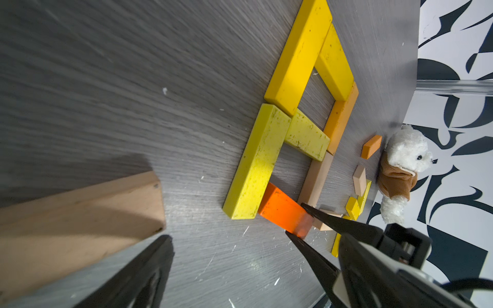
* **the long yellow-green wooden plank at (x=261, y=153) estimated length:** 3.4 in.
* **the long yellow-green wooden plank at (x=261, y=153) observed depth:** 5.3 in.
